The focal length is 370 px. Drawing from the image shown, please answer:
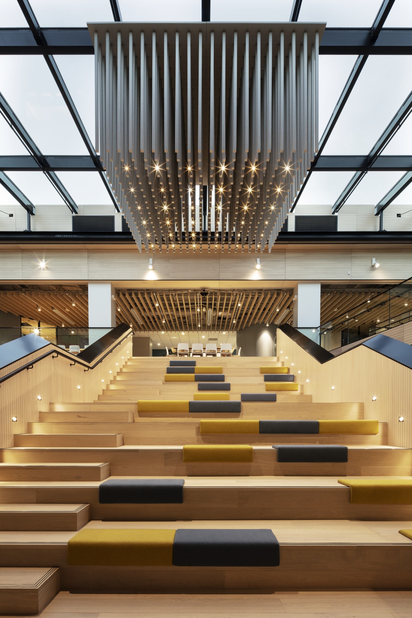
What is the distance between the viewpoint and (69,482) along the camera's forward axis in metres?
2.89

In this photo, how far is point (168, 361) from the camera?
7590 mm

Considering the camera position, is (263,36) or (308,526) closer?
(308,526)

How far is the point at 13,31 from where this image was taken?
5.31 metres

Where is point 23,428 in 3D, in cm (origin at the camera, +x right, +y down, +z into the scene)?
(-186, 123, 381)

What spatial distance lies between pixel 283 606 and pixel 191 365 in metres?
5.50

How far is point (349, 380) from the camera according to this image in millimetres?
4621

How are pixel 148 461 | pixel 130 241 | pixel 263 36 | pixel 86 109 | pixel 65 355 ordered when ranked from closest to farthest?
pixel 148 461 < pixel 263 36 < pixel 65 355 < pixel 86 109 < pixel 130 241

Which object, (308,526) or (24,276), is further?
(24,276)

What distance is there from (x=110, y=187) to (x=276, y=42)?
2441mm

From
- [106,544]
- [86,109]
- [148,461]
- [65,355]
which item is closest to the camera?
[106,544]

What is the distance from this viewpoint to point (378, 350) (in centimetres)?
389

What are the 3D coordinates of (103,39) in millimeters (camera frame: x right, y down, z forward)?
(-1035, -2735, 3773)

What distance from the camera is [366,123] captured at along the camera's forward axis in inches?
282

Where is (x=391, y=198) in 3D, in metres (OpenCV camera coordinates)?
(4.84, -2.88, 9.71)

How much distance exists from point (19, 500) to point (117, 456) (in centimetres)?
76

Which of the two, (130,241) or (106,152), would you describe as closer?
(106,152)

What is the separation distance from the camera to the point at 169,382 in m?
6.15

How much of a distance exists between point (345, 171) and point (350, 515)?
7.54 metres

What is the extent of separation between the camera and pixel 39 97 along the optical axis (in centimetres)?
657

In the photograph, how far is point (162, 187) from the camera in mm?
5016

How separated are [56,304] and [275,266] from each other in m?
8.20

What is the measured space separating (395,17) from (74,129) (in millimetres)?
5646
